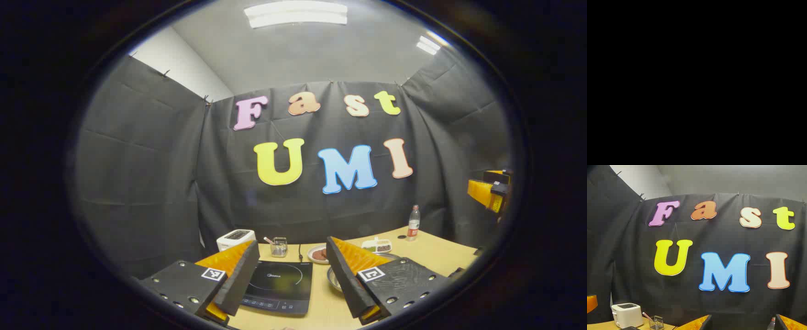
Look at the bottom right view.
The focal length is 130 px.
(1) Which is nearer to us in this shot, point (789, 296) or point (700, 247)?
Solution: Point (789, 296) is closest.
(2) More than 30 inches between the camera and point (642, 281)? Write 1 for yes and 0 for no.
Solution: 1
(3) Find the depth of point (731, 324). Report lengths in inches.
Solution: Its depth is about 28.3 inches.
